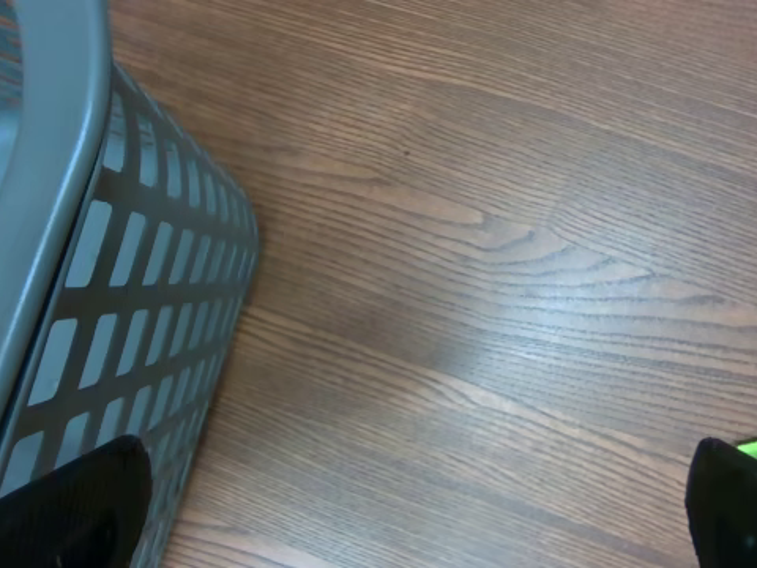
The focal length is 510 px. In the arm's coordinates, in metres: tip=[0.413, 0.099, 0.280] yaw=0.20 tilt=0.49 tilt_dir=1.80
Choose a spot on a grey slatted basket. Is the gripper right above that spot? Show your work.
Grey slatted basket: pixel (48, 123)
Going straight down, the gripper lands at: (417, 345)
Offset right in the picture ≈ -0.094 m
Offset up in the picture ≈ 0.075 m
Picture right, in the arm's axes = (cos(yaw), sin(yaw)) = (cos(0.20), sin(0.20)) = (0.980, 0.199)
Picture up, in the arm's axes = (-sin(yaw), cos(yaw)) = (-0.199, 0.980)
Move = offset right × picture right + offset up × picture up = -0.094 × (0.980, 0.199) + 0.075 × (-0.199, 0.980) = (-0.107, 0.055) m
New position = tip + move = (0.413, 0.099) + (-0.107, 0.055) = (0.306, 0.154) m
Distance to move = √((-0.107)² + 0.055²) = 0.120 m
Lined up (within 0.02 m)? 0.120 ≥ 0.02, so no
